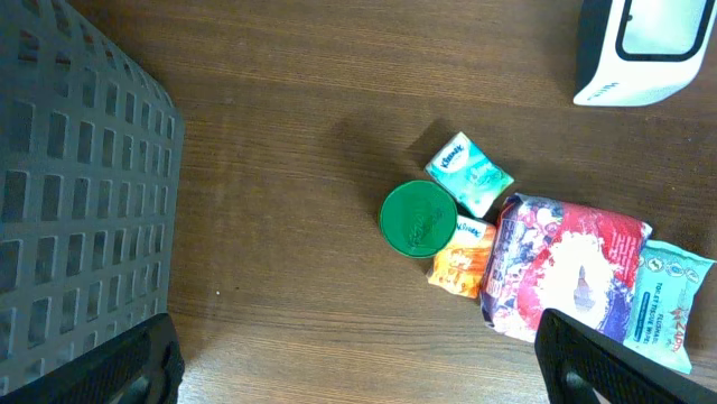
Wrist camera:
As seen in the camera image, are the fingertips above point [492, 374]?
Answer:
Yes.
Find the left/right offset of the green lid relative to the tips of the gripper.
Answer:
It's 2.0 inches to the right.
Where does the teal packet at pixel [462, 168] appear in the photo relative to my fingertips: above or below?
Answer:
The teal packet at pixel [462, 168] appears above the fingertips in the photo.
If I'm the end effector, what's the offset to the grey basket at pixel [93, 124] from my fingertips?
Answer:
Travel 7.3 inches to the left, 0.4 inches up and 7.0 inches forward.
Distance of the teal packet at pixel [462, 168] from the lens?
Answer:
14.2 inches from the camera.
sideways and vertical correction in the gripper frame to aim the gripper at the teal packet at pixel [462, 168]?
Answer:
The sideways and vertical offset from the gripper's axis to the teal packet at pixel [462, 168] is 4.0 inches to the right and 2.2 inches down.
